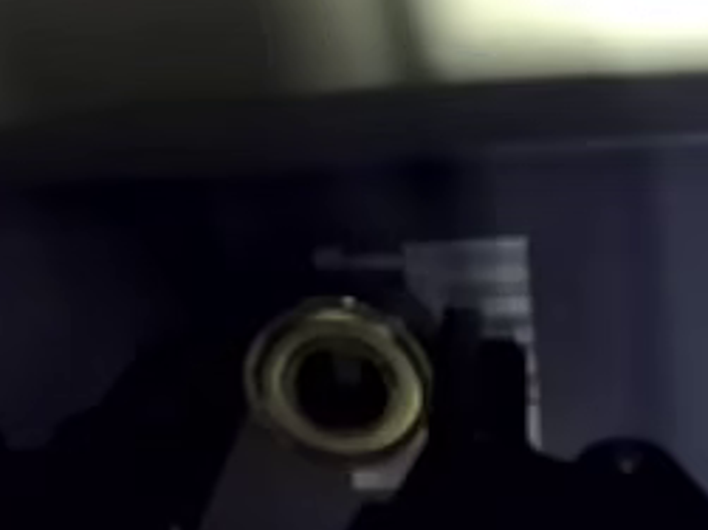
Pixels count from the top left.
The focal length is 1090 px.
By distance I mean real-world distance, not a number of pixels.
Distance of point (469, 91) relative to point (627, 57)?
2.6 centimetres

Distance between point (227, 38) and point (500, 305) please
6.4 centimetres

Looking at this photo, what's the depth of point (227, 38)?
17.5 centimetres

